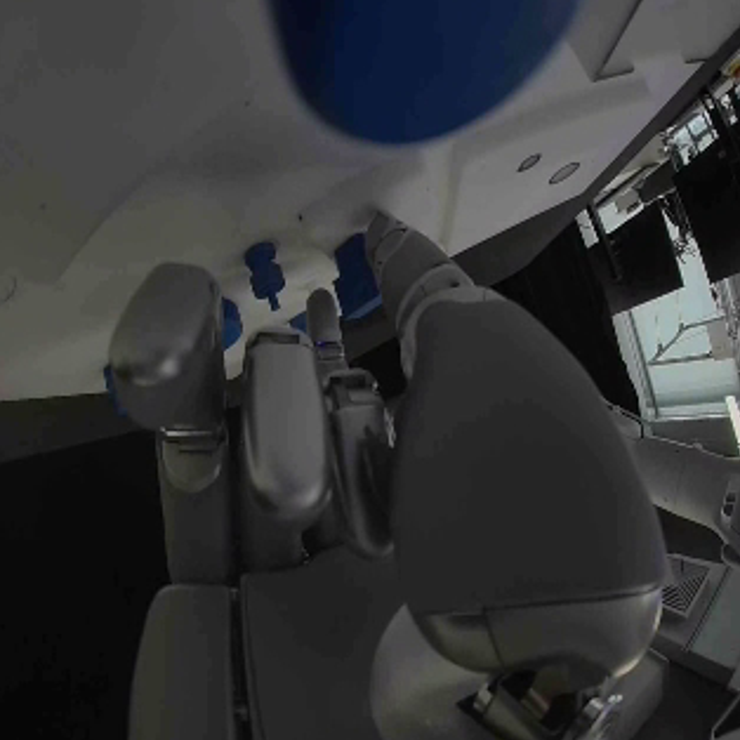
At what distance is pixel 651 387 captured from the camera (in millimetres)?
2269

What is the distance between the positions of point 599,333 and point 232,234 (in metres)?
1.554

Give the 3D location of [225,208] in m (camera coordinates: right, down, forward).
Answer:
(-0.046, -0.040, 0.090)

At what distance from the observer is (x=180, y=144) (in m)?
0.055

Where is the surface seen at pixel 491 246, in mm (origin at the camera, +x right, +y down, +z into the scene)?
(128, -105, 311)

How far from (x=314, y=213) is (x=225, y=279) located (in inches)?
1.91

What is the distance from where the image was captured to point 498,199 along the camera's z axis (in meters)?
0.165

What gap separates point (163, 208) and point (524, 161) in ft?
0.485

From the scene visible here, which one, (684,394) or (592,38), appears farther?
(684,394)

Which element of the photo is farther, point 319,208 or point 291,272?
point 291,272

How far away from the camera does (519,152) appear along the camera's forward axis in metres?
0.116

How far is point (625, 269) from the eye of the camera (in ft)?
3.703

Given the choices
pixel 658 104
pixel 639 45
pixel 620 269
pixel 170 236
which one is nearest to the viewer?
pixel 639 45

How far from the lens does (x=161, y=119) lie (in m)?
0.046

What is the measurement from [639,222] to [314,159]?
61.49 inches

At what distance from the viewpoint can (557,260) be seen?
4.229 ft

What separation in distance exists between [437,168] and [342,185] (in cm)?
3.8

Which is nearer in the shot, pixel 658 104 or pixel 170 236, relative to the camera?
pixel 170 236

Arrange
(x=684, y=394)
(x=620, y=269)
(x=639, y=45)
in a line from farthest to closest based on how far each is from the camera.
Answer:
1. (x=684, y=394)
2. (x=620, y=269)
3. (x=639, y=45)

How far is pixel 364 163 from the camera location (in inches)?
3.97

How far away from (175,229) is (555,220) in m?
0.380

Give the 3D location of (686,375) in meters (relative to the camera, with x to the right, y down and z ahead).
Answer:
(2.770, 0.085, 1.914)

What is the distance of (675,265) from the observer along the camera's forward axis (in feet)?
2.851
